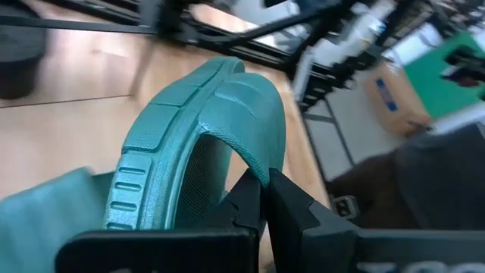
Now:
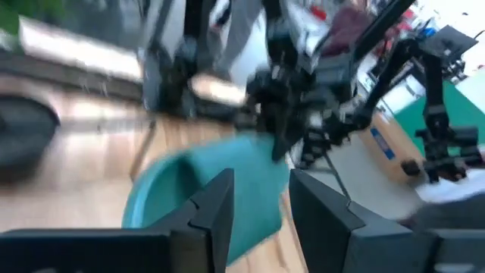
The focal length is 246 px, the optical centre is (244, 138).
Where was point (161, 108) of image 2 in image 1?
[159, 32]
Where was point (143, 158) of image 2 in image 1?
[142, 80]
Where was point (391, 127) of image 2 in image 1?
[398, 79]
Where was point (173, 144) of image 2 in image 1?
[173, 71]
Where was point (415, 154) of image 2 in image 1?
[419, 109]
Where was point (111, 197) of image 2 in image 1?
[111, 113]
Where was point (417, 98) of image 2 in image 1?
[431, 48]
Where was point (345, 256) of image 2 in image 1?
on the gripper
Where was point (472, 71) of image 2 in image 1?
out of view
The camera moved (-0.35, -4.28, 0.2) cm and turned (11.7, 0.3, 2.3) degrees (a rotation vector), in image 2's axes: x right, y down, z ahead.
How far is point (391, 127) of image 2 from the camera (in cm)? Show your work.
Same point in image 1: (398, 79)
Lens distortion: small
With the camera's turn undone = (398, 79) rotated by (-11.7, -0.3, -2.3) degrees = (390, 125)
Parallax in y = 125 - 127 = -2 px, too small to triangulate
Estimated depth ≈ 326.1 cm
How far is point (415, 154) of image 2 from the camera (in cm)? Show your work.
Same point in image 1: (419, 109)
Lens distortion: small
With the camera's turn undone = (419, 109) rotated by (-11.7, -0.3, -2.3) degrees = (416, 153)
Parallax in x = 416 - 415 = 1 px, too small to triangulate
Estimated depth ≈ 303.5 cm
